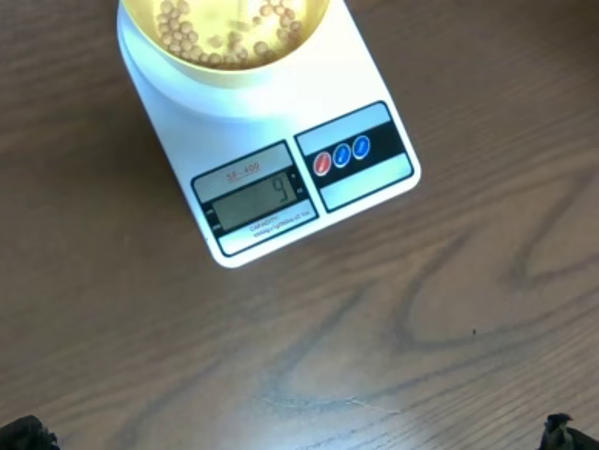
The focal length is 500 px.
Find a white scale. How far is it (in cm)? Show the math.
Location: (288, 148)
Edge pixels: (163, 143), (366, 52)
Span in pixels = sqrt((366 - 163)^2 + (143 - 52)^2) = 222 px
Physical span: about 14.9 cm
Depth = focal length * physical span / span in pixels = 500 * 14.9 / 222 = 33.6 cm
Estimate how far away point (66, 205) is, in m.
0.328
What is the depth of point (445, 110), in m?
0.363
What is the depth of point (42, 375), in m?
0.316
